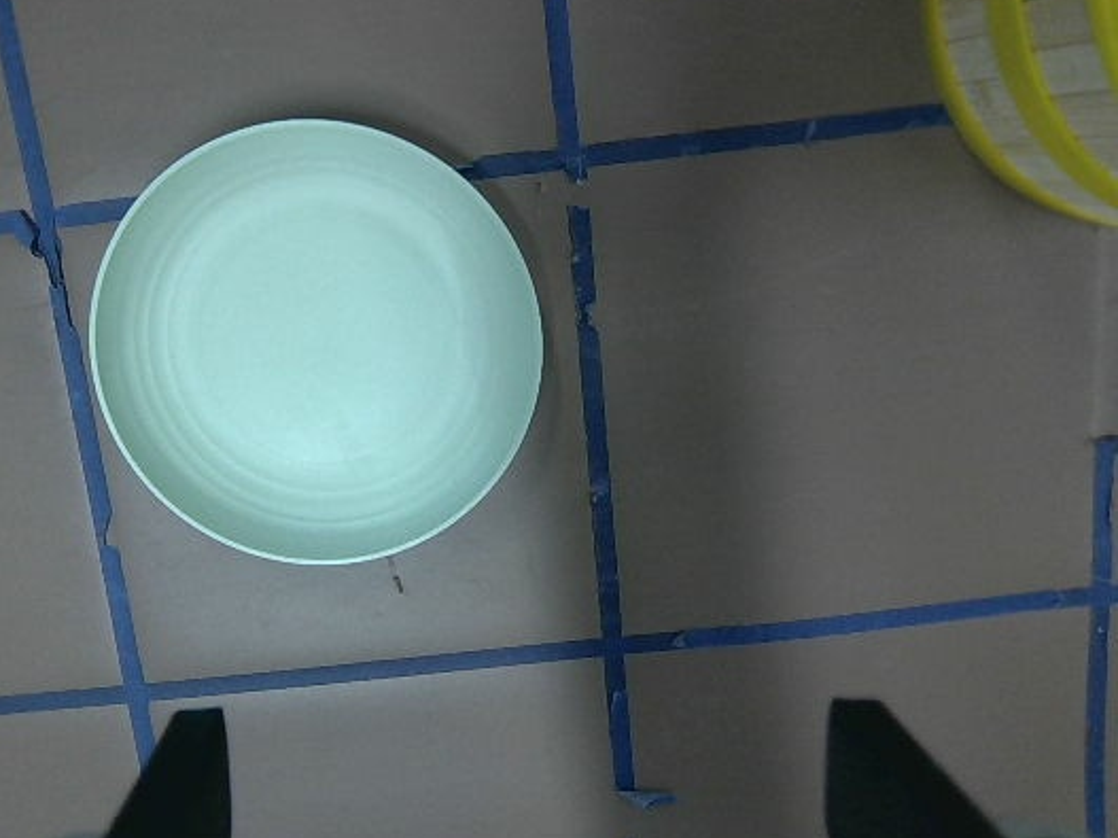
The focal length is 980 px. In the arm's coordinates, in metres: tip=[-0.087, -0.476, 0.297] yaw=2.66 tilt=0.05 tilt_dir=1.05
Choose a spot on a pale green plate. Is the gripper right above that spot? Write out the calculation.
Pale green plate: at (319, 334)
Going straight down, the gripper lands at: (477, 397)
Error right in the image ~ -0.073 m
Error up in the image ~ 0.030 m
Image right, in the arm's axes = (cos(yaw), sin(yaw)) = (cos(2.66), sin(2.66)) = (-0.886, 0.463)
Image up, in the arm's axes = (-sin(yaw), cos(yaw)) = (-0.463, -0.886)
Move = error right * image right + error up * image up = -0.073 * (-0.886, 0.463) + 0.030 * (-0.463, -0.886) = (0.051, -0.060) m
New position = tip + move = (-0.087, -0.476) + (0.051, -0.060) = (-0.036, -0.536) m
Distance to move = sqrt(0.051**2 + (-0.060)**2) = 0.079 m
Lined up (within 0.02 m)? 0.079 >= 0.02, so no
